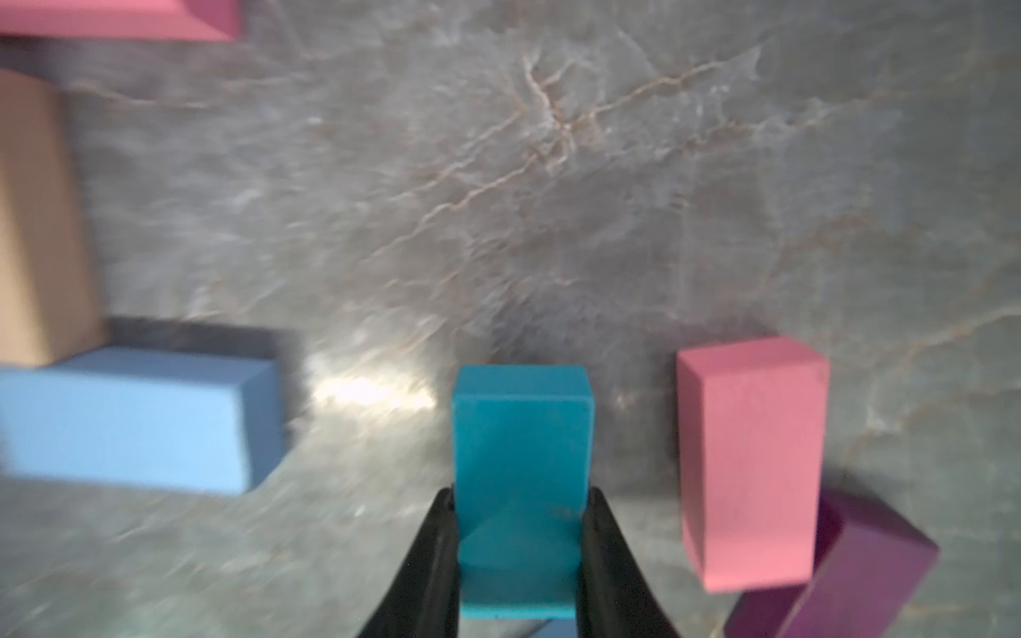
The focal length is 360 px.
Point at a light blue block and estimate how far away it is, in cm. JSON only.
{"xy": [122, 415], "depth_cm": 8.6}
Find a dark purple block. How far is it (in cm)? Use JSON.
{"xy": [873, 554], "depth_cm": 9.4}
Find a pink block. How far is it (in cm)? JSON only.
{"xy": [753, 386], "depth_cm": 8.1}
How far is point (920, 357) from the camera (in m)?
0.095
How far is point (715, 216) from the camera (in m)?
0.086
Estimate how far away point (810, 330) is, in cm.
9.3
